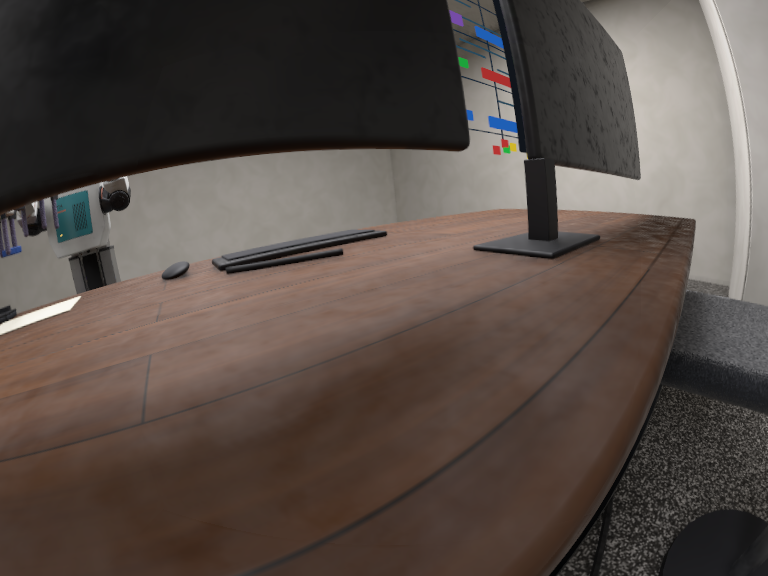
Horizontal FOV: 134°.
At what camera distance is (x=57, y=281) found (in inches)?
113.45

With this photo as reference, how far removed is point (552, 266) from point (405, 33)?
0.387m

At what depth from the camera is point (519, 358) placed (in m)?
0.216

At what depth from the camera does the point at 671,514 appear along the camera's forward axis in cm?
51.8

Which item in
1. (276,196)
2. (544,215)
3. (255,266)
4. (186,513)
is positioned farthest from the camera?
(276,196)

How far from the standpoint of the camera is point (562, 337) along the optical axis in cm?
23.5

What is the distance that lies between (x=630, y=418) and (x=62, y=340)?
68.2 centimetres

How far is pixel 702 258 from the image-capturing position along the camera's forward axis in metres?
2.151

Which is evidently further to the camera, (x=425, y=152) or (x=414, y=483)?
(x=425, y=152)

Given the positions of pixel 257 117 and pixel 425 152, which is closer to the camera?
pixel 257 117

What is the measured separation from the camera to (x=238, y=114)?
0.237m

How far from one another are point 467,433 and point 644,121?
3.819 metres

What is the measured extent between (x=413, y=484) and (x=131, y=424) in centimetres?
19.2

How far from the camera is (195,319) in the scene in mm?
386

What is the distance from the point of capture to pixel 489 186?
422.0cm

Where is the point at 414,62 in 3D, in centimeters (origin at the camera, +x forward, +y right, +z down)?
(33.2, 3.7, -27.4)

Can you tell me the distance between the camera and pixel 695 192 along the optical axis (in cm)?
206.5

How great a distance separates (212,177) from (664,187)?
219.65 inches

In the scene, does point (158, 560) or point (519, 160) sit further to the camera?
point (519, 160)

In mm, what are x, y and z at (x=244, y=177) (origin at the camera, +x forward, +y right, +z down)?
(4333, -2051, -1625)

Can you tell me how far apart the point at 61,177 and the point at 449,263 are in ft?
1.748

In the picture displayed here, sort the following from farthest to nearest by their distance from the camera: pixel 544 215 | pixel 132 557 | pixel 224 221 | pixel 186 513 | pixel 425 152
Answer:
1. pixel 425 152
2. pixel 224 221
3. pixel 544 215
4. pixel 186 513
5. pixel 132 557

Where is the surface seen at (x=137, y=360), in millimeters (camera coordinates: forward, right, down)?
(267, -256, 75)
